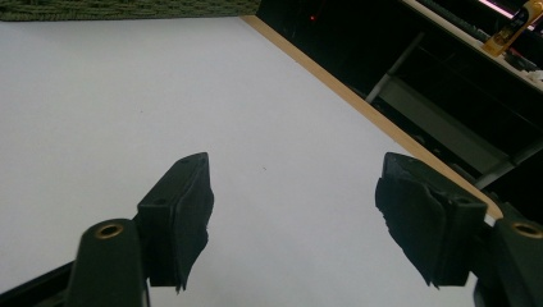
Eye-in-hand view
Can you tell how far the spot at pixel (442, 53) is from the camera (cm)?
It's 139.8 cm away.
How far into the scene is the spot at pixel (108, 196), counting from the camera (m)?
0.187 m.
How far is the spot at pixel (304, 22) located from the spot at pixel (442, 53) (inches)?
Around 33.1 in.
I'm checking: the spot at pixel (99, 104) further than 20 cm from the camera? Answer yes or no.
yes
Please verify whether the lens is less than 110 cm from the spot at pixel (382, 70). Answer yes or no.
no
